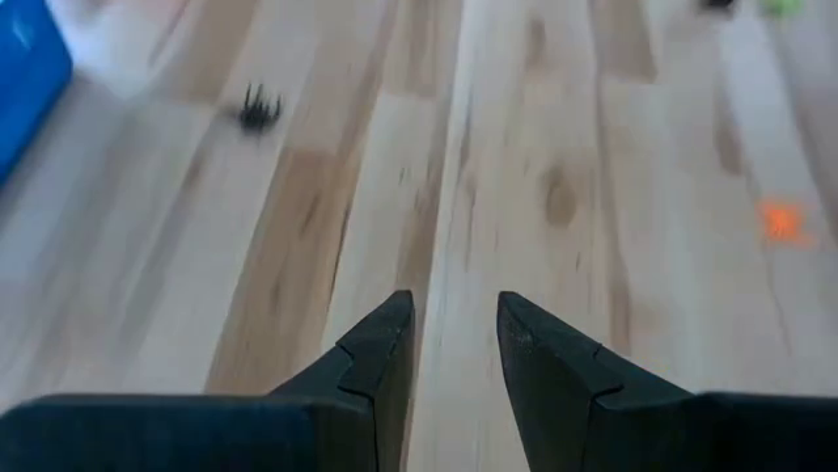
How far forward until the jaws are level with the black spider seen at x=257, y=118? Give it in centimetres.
14.8 centimetres
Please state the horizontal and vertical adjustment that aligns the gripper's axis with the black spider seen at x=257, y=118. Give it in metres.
0.103 metres left / 0.038 metres up
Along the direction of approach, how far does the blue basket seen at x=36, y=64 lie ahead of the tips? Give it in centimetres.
13.2 centimetres
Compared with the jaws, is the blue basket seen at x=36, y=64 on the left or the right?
Left
